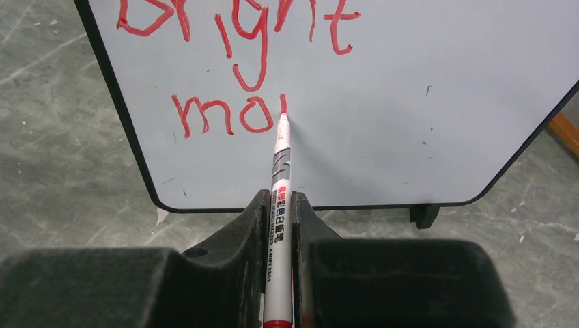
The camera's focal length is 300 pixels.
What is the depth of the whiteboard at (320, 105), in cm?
20.1
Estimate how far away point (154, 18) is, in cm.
14.6
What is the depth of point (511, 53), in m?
0.175
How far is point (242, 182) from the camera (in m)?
0.235
